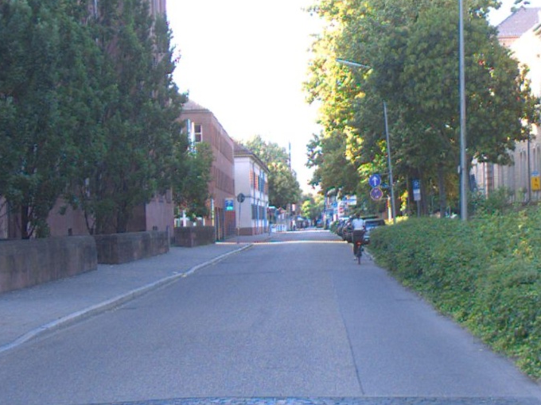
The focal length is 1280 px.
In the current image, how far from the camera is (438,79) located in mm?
44588

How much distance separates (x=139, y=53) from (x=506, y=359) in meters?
36.1

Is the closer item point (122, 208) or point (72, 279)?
point (72, 279)

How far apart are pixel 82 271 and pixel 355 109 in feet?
122

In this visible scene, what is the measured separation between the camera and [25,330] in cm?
2113

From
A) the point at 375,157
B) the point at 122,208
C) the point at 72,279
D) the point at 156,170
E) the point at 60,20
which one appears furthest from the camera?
the point at 375,157

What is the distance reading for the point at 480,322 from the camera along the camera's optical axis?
16.9 m

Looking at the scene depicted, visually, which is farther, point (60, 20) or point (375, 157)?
point (375, 157)

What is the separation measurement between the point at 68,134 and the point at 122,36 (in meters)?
18.4

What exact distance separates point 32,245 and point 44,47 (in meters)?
10.4

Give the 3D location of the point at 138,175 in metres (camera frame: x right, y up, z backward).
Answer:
(-5.48, 1.10, -54.03)

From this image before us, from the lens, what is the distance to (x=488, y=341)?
15.4m

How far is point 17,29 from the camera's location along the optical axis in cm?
2687

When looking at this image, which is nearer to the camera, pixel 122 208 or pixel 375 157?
pixel 122 208

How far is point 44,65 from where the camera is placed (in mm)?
27300

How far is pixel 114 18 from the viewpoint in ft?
163

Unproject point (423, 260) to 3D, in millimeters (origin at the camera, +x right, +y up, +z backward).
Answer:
(3366, -1215, -28115)

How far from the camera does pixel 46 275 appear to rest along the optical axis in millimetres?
32866

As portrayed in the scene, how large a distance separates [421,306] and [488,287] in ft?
28.6

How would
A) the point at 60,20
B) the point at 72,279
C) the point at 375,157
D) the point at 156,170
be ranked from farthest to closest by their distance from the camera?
the point at 375,157, the point at 156,170, the point at 72,279, the point at 60,20

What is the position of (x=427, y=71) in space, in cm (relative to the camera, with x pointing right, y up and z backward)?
(550, 438, -4482)

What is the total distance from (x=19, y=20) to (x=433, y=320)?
1096 centimetres

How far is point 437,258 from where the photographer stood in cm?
2426
